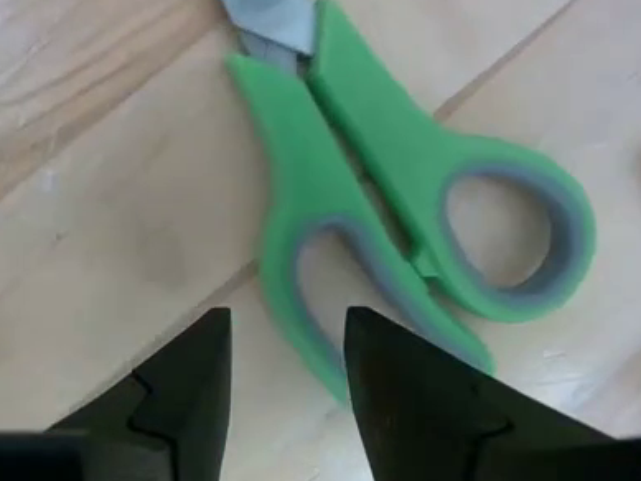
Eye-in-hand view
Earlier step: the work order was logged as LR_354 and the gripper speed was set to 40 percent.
**Which has the larger depth value, the green-handled scissors at column 406, row 221 or the surface at column 597, row 198?**
The surface at column 597, row 198.

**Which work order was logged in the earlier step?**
LR_354

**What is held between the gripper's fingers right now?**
Nothing, the fingers are open

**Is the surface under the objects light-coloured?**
Yes, it is

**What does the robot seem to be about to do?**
Probably pick up the scissors

